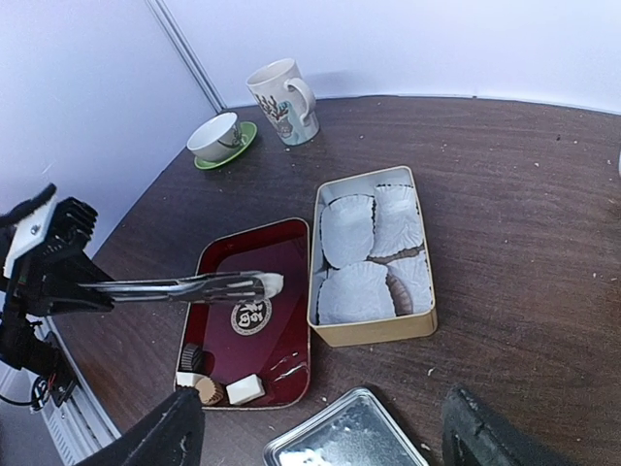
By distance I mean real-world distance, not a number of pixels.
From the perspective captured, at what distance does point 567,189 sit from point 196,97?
0.90m

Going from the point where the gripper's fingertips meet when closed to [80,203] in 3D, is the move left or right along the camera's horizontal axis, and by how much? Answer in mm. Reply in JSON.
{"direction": "left", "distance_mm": 156}

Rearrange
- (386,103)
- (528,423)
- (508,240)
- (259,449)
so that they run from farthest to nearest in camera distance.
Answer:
(386,103) → (508,240) → (259,449) → (528,423)

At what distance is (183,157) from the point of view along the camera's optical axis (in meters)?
0.75

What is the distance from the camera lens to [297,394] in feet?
0.96

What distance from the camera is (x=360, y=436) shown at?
24.7cm

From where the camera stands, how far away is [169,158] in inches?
31.85

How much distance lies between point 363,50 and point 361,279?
45.1 cm

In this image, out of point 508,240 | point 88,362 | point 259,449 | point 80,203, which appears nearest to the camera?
point 80,203

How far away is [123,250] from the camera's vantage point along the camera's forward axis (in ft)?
1.93

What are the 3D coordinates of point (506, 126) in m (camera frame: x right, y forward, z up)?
(0.290, 0.423, 0.158)

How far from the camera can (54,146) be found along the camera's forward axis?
21.51 inches

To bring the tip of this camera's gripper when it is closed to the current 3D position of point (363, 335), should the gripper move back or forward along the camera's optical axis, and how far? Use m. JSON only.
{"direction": "forward", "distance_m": 0.197}

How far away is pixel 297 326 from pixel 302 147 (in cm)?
34.2

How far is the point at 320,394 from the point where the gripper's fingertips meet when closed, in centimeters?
22.0

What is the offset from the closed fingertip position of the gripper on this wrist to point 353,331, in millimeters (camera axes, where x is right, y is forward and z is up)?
(32, 192, -35)

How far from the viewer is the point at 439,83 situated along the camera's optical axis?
1.760 feet

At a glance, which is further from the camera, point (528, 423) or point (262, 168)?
point (262, 168)

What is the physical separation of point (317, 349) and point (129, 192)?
2.131ft

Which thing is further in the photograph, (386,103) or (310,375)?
(386,103)

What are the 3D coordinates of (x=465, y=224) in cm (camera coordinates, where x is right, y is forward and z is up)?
(17.1, 34.9, 0.7)

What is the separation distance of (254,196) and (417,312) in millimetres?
327

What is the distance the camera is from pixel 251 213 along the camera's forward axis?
50.1cm

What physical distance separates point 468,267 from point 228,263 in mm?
310

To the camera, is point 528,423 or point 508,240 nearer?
point 528,423

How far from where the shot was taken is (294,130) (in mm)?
559

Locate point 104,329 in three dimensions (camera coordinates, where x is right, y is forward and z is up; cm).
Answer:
(-35.7, 46.1, -16.7)
